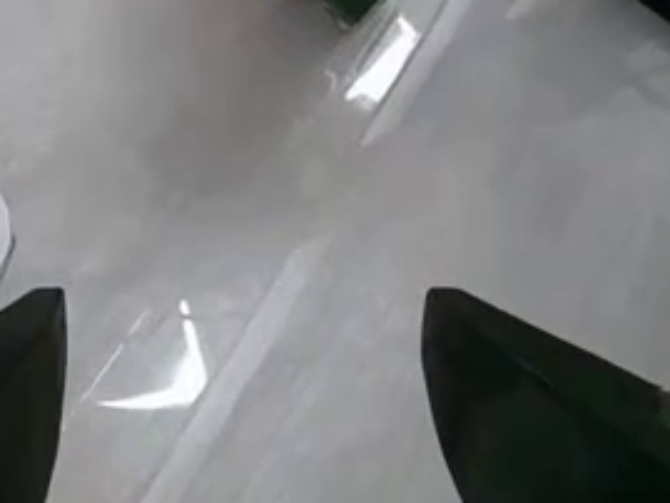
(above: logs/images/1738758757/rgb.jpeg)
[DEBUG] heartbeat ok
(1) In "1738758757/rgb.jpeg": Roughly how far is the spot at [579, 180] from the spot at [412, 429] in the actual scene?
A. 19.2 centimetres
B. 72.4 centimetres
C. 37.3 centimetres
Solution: A.
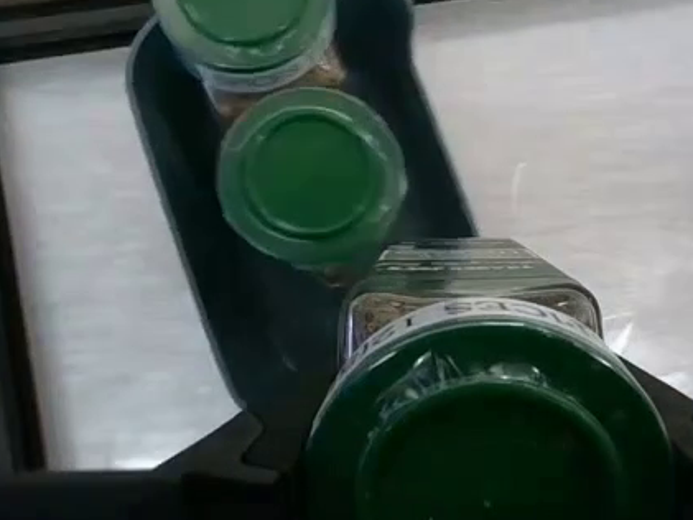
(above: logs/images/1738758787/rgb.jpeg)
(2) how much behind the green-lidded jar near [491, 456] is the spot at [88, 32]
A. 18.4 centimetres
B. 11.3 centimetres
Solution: A.
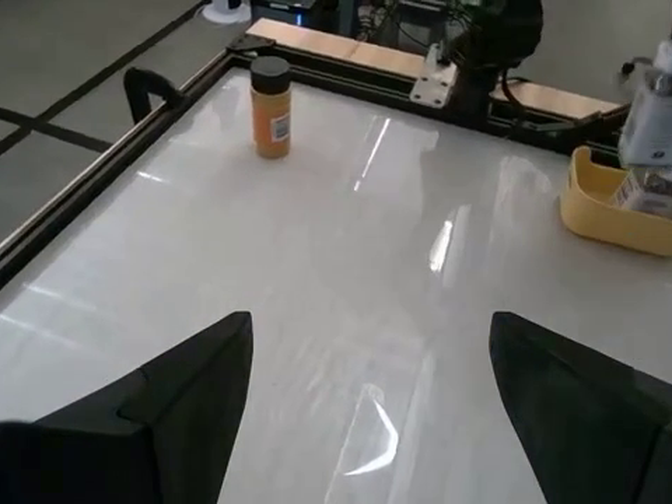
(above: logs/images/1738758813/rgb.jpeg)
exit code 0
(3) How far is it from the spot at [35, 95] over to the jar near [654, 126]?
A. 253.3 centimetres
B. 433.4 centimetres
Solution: A.
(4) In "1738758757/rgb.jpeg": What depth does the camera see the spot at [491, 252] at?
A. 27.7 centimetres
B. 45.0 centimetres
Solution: B.
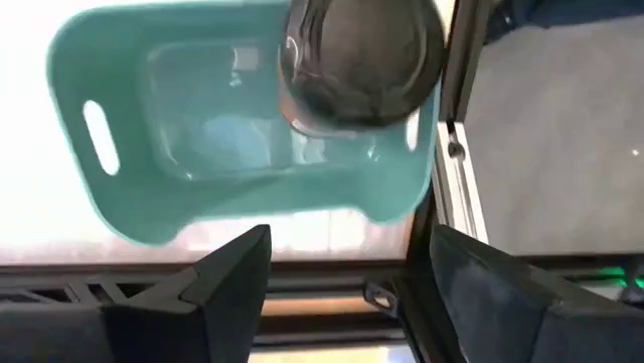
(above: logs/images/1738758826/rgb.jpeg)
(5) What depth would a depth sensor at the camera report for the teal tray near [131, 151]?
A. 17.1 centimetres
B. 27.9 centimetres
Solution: A.
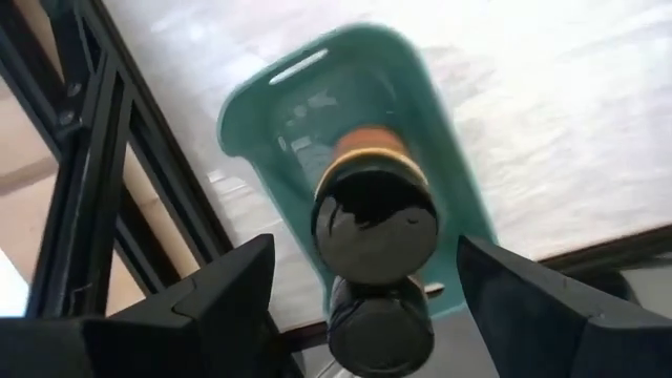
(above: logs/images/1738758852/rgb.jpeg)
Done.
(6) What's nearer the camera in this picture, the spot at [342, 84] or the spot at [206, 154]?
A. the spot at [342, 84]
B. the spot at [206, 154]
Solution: A.
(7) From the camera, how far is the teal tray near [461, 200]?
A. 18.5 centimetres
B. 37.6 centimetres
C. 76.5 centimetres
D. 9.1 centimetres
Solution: A.
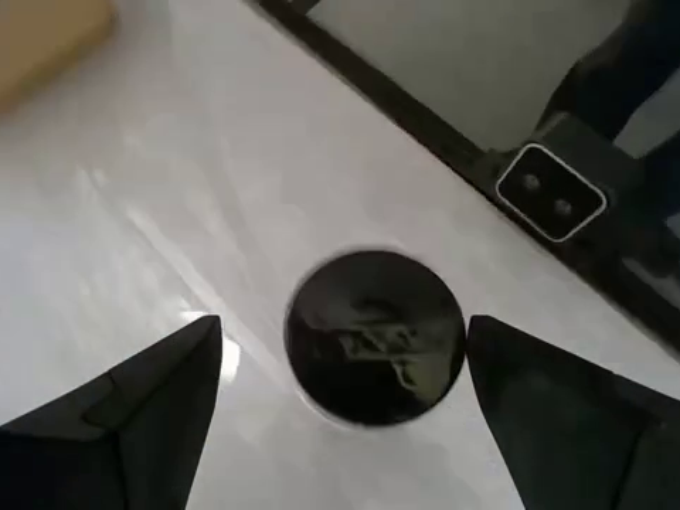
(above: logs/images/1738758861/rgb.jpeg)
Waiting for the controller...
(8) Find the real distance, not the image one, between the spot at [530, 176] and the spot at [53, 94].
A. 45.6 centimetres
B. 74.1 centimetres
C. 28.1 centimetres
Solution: C.
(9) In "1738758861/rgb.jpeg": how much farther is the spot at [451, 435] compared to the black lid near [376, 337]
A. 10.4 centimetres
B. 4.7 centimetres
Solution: A.
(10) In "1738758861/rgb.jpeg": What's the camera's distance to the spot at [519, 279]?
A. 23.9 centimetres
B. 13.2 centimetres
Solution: A.
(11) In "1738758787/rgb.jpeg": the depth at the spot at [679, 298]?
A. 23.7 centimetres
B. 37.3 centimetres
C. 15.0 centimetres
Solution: A.
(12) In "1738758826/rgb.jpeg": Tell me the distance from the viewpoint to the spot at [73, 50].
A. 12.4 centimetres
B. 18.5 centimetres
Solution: A.
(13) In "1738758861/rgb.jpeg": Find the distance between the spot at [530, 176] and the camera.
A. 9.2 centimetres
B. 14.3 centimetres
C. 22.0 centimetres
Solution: C.
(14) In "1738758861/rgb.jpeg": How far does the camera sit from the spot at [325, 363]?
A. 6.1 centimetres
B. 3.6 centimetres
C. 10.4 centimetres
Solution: C.
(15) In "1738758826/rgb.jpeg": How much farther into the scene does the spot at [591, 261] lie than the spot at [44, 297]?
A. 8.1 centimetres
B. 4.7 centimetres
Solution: A.
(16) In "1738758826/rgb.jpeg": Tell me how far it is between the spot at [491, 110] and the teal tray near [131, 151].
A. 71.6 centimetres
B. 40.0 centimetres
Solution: A.
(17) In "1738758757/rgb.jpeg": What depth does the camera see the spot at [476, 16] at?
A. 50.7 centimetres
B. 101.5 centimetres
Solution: A.
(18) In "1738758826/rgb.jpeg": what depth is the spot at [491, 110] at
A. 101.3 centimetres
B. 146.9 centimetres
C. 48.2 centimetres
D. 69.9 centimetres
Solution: D.
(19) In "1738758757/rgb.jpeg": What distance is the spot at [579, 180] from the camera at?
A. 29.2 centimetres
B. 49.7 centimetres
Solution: B.
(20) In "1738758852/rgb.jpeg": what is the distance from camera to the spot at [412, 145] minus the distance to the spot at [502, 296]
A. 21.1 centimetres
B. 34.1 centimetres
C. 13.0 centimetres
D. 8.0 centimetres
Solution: C.
